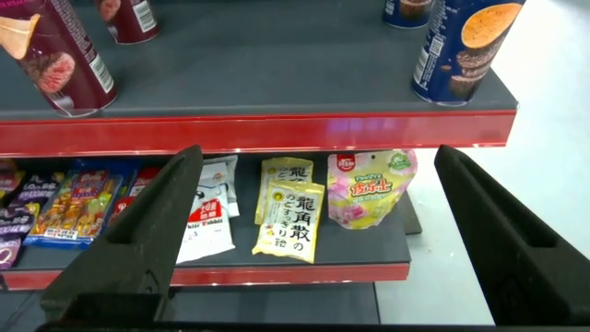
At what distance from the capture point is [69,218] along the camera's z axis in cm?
68.5

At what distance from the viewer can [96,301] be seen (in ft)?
0.208

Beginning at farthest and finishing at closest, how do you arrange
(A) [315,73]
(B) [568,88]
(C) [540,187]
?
(B) [568,88]
(C) [540,187]
(A) [315,73]

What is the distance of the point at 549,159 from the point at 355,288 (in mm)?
1289

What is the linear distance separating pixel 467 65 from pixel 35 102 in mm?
461

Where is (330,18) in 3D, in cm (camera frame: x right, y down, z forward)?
(5.6, -22.5, 45.9)

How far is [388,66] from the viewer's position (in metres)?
0.368

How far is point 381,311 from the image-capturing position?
113.3cm

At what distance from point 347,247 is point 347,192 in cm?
14.3

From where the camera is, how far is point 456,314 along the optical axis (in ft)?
3.676

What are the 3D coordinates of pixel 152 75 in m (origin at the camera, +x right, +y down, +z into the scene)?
(-0.170, -0.112, 0.366)

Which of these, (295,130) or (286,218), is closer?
(295,130)

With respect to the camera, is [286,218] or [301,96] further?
[286,218]

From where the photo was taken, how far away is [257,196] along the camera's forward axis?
29.81 inches

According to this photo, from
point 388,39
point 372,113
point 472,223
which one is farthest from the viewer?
point 388,39

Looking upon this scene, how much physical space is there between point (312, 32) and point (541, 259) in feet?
1.366

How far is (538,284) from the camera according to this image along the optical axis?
72 millimetres

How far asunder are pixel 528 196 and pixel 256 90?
1571 millimetres

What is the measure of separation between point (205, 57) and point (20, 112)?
0.209m

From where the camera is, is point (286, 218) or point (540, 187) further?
point (540, 187)

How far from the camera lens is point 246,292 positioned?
989 mm

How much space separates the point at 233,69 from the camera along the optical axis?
37.1cm

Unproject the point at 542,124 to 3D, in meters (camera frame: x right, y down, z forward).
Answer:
(1.345, -0.235, 1.627)
